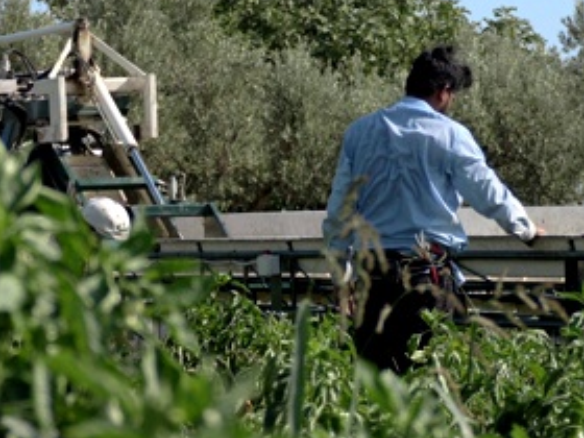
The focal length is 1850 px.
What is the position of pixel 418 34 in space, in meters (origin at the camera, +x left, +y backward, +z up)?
(-3.47, -51.16, 5.09)

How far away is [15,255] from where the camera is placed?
167 cm

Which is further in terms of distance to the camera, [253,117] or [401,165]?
[253,117]

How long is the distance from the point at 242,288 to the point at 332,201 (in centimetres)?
55

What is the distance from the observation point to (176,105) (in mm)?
35450

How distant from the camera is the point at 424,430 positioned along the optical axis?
2.05 m

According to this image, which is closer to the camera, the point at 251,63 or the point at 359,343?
the point at 359,343

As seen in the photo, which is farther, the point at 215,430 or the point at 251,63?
the point at 251,63

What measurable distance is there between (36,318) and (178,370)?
0.66 ft

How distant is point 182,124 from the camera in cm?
3590

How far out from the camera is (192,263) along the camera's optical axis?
78.2 inches

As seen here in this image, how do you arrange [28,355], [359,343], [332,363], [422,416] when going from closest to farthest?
[28,355] < [422,416] < [332,363] < [359,343]

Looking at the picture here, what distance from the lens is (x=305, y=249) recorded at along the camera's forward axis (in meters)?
8.03

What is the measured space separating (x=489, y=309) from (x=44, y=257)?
5501 millimetres

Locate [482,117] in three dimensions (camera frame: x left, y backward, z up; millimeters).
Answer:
(-3841, -37519, 2041)

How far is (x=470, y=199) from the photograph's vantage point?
6.92 meters

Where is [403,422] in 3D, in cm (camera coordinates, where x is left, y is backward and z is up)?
(-12, -198, -22)

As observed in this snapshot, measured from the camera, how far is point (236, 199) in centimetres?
3656

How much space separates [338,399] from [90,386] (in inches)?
98.2

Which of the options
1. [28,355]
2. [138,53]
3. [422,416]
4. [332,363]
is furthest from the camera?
[138,53]

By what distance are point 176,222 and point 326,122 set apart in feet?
76.6

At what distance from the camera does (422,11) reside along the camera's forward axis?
173 ft

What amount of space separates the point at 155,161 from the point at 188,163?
1.48 metres
